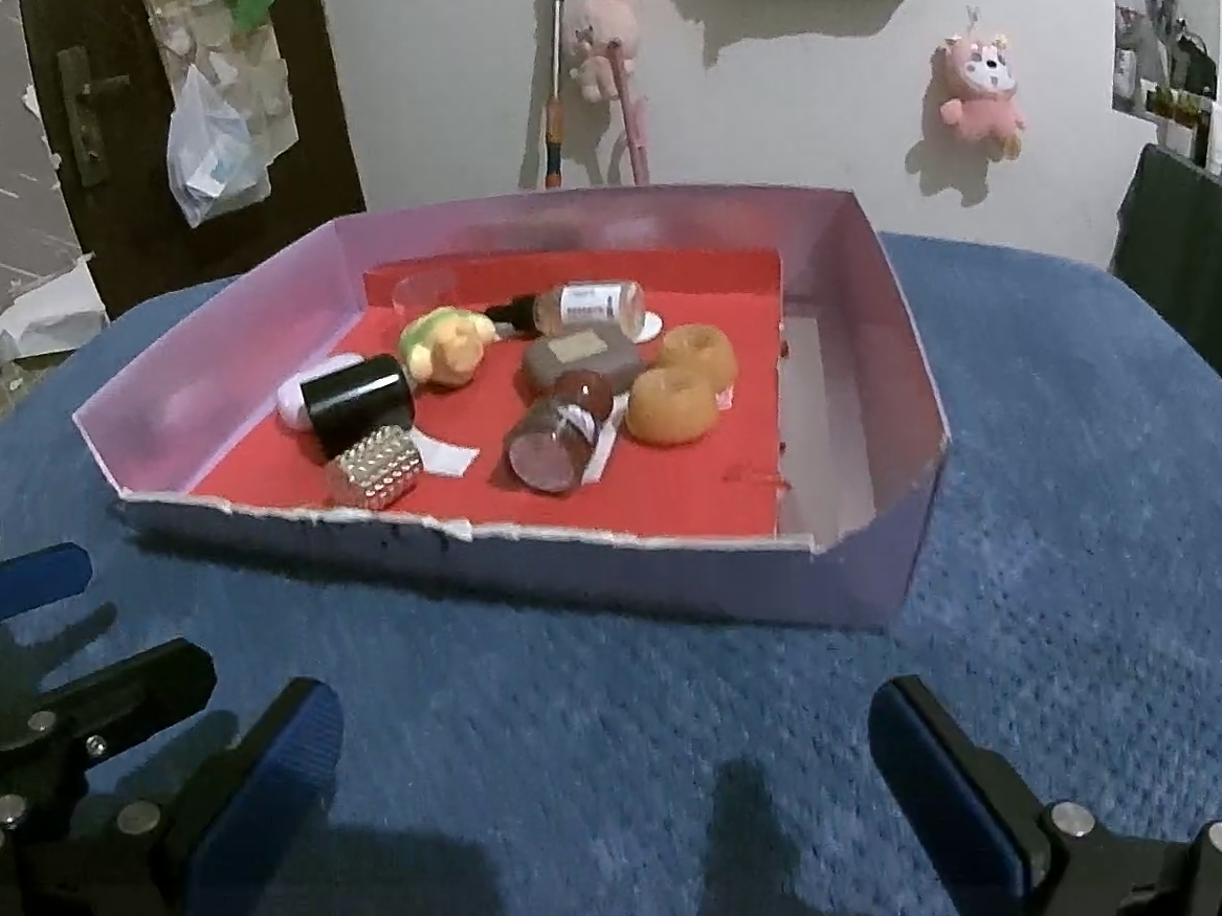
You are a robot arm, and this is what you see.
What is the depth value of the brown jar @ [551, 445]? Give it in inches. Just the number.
9
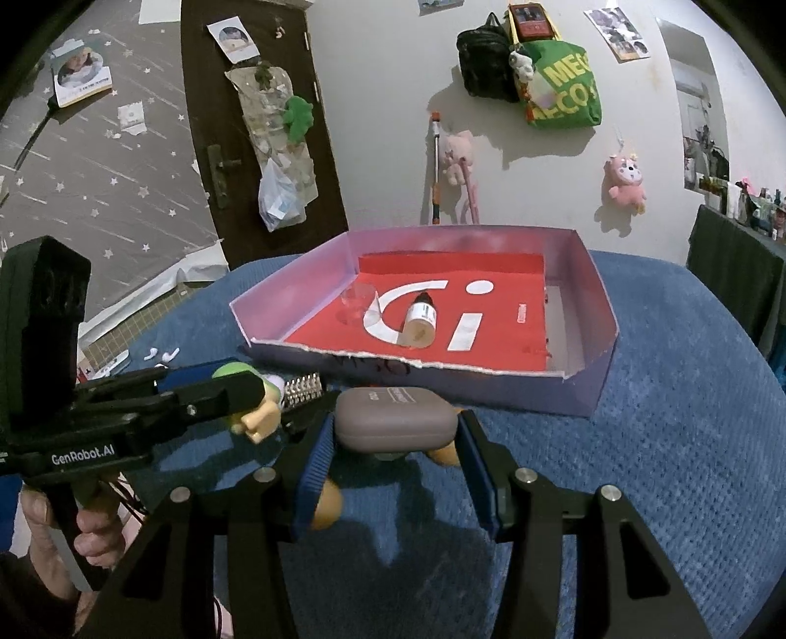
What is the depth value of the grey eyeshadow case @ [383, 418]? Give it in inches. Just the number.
4
